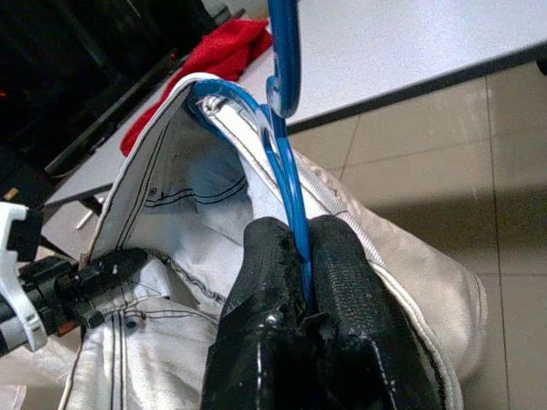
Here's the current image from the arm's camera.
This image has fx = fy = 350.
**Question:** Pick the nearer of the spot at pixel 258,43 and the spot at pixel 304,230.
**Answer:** spot at pixel 304,230

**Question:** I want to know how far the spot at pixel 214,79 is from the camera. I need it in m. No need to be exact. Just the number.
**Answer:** 0.15

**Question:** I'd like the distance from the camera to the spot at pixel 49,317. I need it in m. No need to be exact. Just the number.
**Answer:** 0.28

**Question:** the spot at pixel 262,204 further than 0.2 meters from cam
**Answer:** No

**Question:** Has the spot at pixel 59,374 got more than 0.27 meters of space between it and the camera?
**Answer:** Yes

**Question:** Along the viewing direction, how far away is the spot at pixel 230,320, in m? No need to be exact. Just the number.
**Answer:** 0.06

